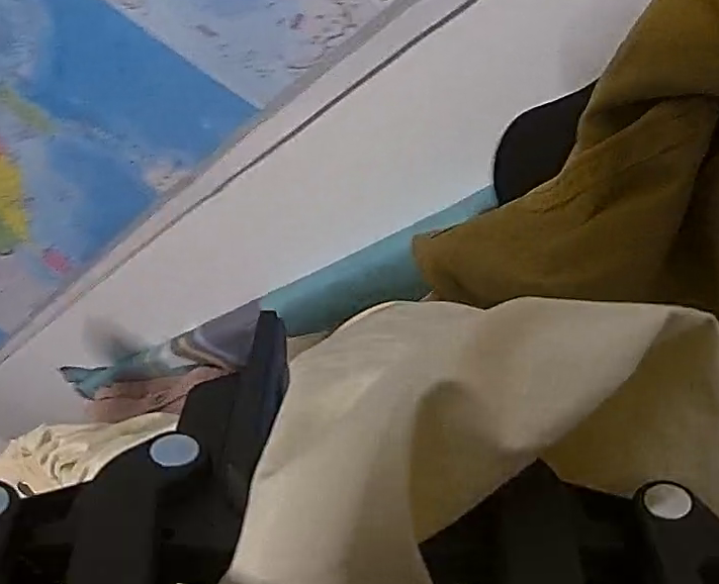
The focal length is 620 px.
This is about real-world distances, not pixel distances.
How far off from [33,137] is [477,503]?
0.360 metres

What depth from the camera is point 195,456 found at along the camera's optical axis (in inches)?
3.28

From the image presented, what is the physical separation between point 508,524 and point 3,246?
1.673 feet

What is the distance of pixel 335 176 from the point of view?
0.336 metres

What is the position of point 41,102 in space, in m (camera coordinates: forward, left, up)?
(0.311, 0.182, 0.104)

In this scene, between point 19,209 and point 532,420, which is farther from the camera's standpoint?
point 19,209

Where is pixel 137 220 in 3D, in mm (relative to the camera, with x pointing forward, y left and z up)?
(402, 150, 46)

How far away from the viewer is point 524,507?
2.99 inches

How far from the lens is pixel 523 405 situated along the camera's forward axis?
0.276 ft

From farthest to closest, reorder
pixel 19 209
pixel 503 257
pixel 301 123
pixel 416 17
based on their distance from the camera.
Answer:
pixel 19 209
pixel 301 123
pixel 416 17
pixel 503 257

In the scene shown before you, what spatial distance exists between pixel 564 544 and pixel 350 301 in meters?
0.343

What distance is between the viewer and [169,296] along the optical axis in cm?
48.6

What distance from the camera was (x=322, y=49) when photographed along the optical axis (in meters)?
0.263

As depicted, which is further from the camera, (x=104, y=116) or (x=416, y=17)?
(x=104, y=116)

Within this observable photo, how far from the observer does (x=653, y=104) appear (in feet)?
0.527

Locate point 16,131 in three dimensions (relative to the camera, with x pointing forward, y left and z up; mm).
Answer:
(337, 213, 94)

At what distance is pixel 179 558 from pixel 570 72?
249 mm

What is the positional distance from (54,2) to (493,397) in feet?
0.918

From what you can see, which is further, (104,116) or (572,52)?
(104,116)

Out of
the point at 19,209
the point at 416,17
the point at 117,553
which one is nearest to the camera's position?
the point at 117,553

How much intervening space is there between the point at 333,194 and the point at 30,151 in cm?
19.7

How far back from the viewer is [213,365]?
21.72 inches

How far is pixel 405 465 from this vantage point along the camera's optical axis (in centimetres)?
7.6
